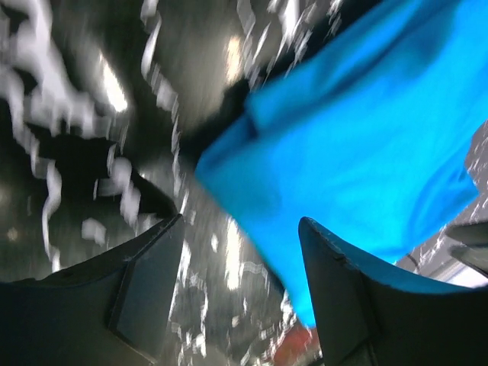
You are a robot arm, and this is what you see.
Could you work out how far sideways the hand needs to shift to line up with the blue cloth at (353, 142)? Probably 6.1 cm right.
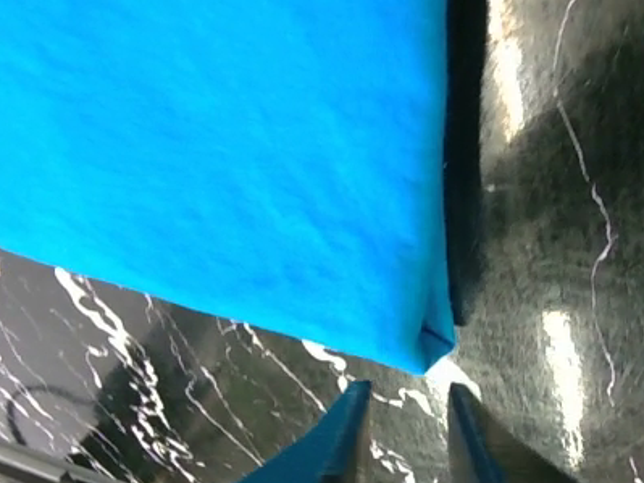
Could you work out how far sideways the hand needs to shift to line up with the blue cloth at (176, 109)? Probably 5.7 cm left.
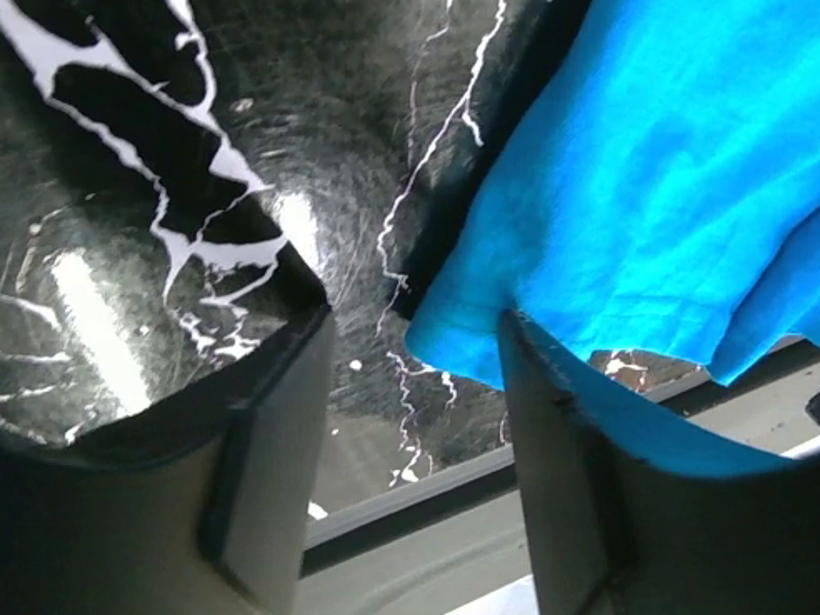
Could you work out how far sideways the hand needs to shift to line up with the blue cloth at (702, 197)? Probably 7.5 cm right.
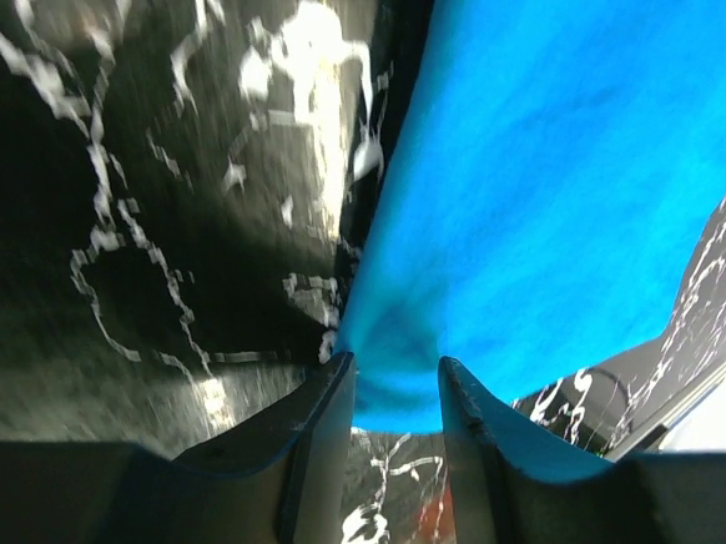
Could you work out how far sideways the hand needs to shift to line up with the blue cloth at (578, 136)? Probably 5.7 cm right.
